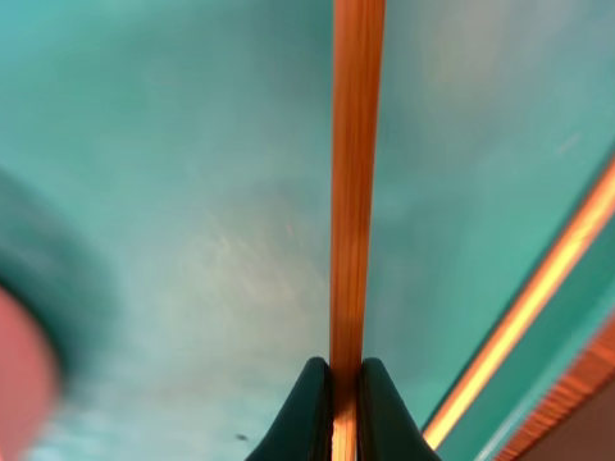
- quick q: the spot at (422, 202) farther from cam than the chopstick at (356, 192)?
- Yes.
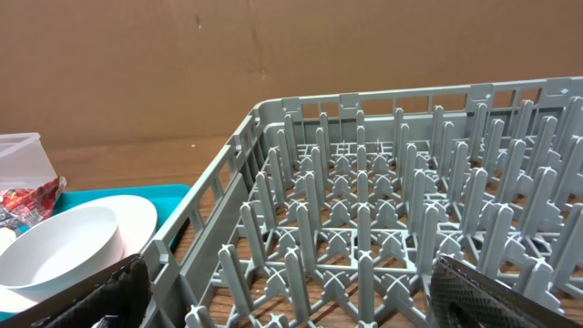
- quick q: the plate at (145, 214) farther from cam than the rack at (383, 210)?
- Yes.
